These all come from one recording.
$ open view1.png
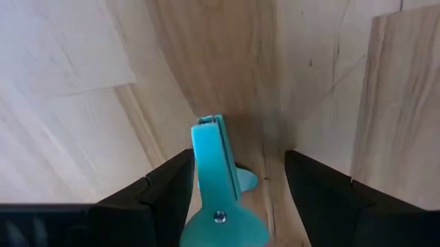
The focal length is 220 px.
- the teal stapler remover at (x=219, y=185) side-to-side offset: Left 1.1 centimetres.
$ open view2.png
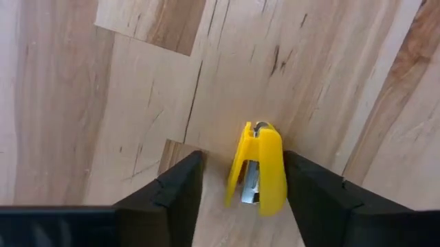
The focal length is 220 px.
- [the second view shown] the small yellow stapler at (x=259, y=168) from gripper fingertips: 2.5 centimetres.
